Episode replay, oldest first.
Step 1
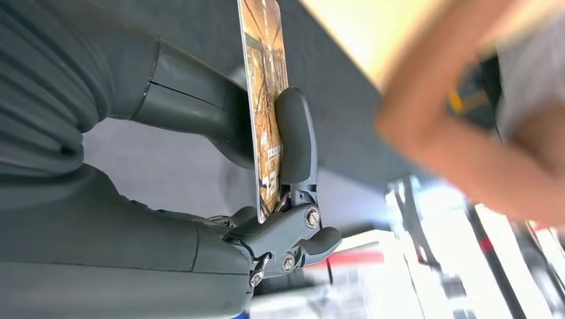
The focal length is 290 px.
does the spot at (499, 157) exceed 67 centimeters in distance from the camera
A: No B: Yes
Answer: A
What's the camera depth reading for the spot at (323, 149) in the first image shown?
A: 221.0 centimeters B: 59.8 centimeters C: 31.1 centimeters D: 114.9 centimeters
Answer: A
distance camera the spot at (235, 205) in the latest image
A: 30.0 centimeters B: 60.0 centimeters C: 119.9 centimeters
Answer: C
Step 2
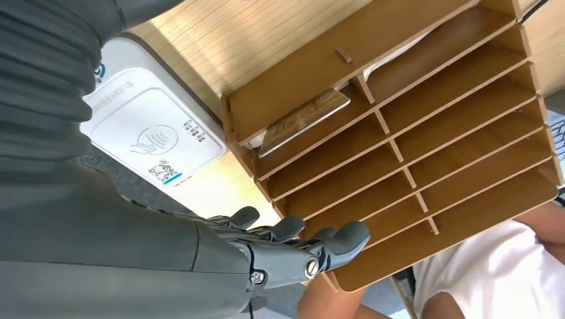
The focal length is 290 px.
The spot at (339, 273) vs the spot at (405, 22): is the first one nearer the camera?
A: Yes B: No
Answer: B
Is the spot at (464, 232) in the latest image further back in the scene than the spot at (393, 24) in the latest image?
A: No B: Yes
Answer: B
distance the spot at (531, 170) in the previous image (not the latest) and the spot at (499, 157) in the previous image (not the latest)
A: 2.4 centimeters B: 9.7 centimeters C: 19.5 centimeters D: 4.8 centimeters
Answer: D
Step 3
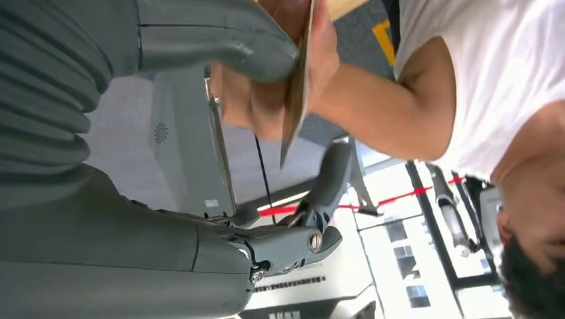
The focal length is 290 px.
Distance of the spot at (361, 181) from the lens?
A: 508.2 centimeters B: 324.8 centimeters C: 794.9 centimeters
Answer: B
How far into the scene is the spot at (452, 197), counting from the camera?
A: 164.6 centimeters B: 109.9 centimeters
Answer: A
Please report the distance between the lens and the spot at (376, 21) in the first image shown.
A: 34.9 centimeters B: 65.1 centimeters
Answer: A
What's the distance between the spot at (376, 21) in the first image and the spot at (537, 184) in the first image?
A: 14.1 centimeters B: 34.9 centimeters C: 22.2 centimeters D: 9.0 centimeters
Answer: B
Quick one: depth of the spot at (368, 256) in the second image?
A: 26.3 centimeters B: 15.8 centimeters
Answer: A
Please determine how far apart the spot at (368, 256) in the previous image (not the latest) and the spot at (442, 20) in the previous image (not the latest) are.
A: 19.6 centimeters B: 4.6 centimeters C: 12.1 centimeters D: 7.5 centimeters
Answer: A
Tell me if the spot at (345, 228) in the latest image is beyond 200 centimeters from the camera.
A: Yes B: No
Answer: A
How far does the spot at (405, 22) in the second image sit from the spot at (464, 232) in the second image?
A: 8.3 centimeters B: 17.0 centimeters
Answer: B
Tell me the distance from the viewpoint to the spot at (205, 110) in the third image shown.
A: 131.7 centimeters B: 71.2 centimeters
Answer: A
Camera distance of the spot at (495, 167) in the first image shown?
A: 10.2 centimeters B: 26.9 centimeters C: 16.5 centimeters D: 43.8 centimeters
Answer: D
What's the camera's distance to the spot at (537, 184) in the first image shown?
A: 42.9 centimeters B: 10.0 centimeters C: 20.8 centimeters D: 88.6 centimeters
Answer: A
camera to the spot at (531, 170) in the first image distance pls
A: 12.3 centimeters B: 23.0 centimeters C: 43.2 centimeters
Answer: C
